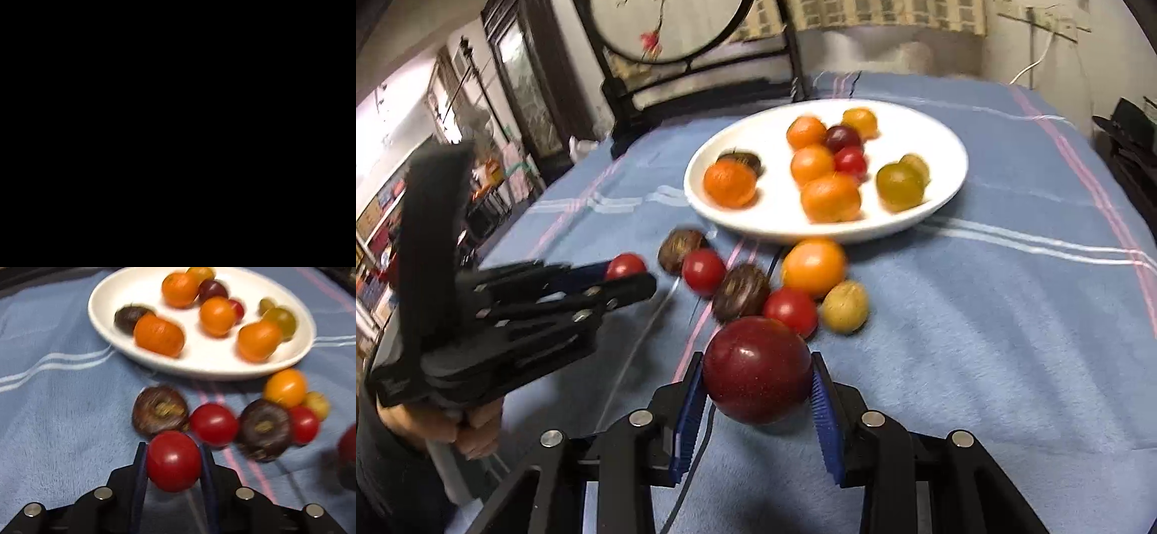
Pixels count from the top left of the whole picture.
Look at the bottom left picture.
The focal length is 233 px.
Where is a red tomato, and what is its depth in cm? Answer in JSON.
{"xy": [173, 460], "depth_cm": 10.3}
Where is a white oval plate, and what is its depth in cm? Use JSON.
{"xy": [210, 367], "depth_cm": 16.2}
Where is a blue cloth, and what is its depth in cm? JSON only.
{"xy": [25, 408], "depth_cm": 17.0}
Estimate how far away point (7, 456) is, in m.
0.142
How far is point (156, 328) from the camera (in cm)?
17.9
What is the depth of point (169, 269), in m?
0.316
